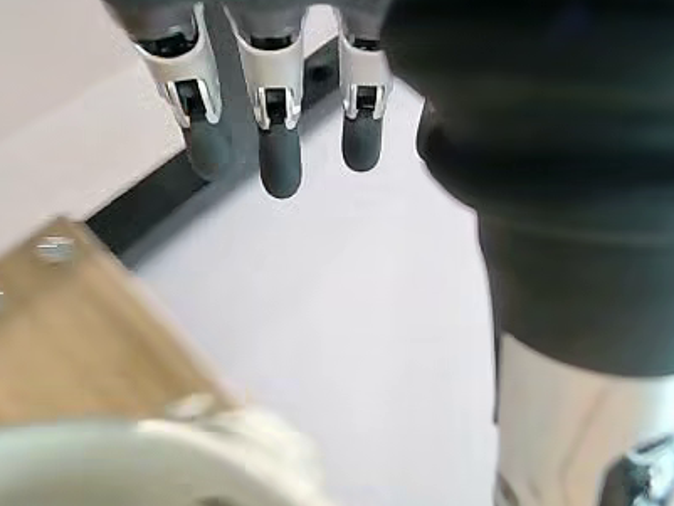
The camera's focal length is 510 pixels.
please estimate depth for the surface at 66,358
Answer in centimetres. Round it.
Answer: From the lens, the surface at 66,358 is about 12 centimetres away.
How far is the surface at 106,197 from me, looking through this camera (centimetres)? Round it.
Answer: The depth of the surface at 106,197 is 16 centimetres.
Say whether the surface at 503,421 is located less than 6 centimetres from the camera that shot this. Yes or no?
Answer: no
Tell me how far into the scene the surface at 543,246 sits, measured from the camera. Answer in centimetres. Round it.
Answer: Measured from the camera, the surface at 543,246 is 6 centimetres away.
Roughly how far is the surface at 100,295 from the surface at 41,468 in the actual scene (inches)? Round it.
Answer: A string stretched from the surface at 100,295 to the surface at 41,468 would measure 2 inches.
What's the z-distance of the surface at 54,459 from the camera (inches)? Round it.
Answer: Relative to the camera, the surface at 54,459 sits at a depth of 4 inches.
